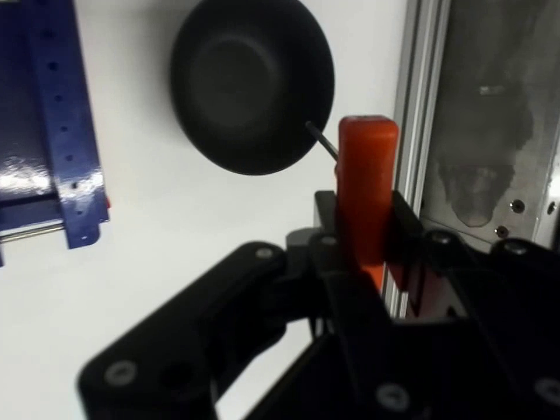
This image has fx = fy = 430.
(1) Report the point-to-point distance between the surface at (60,230) and the surface at (488,168).
Solution: around 462 mm
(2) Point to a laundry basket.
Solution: There isn't a laundry basket in this view.
(3) depth of the bowl
Solution: around 460 mm
(4) Where along the depth axis is the surface at (38,212), counting from the camera?
Solution: around 378 mm
